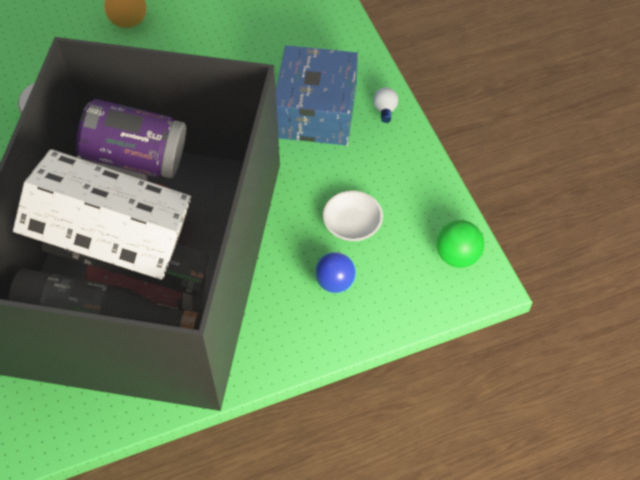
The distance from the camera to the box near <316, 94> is 1.41 m.
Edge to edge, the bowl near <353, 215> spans 0.08 m.
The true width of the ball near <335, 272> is 0.05 m.
